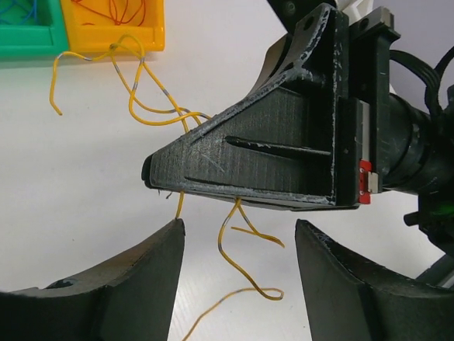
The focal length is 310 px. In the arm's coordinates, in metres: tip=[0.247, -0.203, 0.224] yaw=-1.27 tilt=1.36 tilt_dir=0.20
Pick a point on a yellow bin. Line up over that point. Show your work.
Yellow bin: pixel (86, 15)
Spot straight below the gripper: (153, 286)
Gap right in the image ≈ -0.136 m
Gap up in the image ≈ 0.337 m
Image right, in the arm's axes = (cos(yaw), sin(yaw)) = (cos(-1.27), sin(-1.27)) = (0.296, -0.955)
Image up, in the arm's axes = (-sin(yaw), cos(yaw)) = (0.955, 0.296)
Move = gap right * image right + gap up * image up = -0.136 * (0.296, -0.955) + 0.337 * (0.955, 0.296) = (0.282, 0.230) m
New position = tip + move = (0.247, -0.203) + (0.282, 0.230) = (0.529, 0.027) m
Distance to move = sqrt(0.282^2 + 0.230^2) = 0.364 m
Lined up before the move (within 0.02 m)? 0.364 >= 0.02, so no
